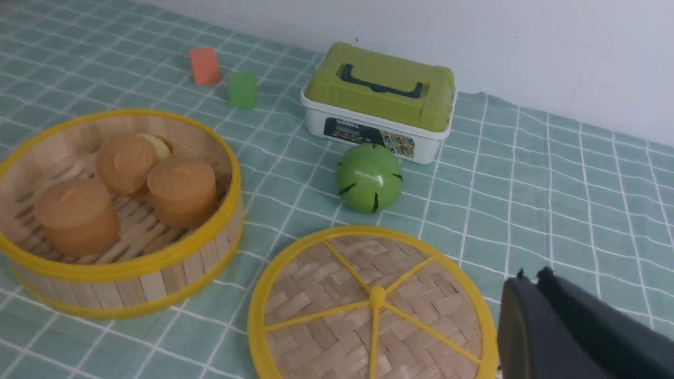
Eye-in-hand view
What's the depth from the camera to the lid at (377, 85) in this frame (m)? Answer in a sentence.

Along the camera's viewing axis, the lid at (377, 85) is 0.608m out.

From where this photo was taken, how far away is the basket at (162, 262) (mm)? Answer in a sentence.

The estimated depth of the basket at (162, 262) from the camera is 411mm.

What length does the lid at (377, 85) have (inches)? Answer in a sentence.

The span of the lid at (377, 85) along its longest direction is 7.1in.

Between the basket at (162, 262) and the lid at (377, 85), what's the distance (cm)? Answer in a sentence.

The distance separating the basket at (162, 262) and the lid at (377, 85) is roughly 34.3cm.

